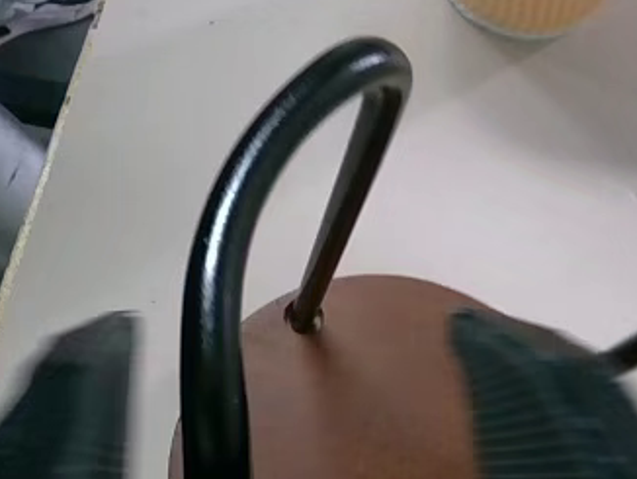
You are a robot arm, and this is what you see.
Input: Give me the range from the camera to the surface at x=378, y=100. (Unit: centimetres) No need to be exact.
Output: 12 cm
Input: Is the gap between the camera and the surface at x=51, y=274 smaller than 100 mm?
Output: no
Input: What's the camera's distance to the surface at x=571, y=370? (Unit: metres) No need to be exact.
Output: 0.08 m
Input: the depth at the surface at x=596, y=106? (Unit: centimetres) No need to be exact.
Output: 25 cm
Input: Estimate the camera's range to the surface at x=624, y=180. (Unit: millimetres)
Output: 242 mm
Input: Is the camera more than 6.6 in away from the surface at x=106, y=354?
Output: no
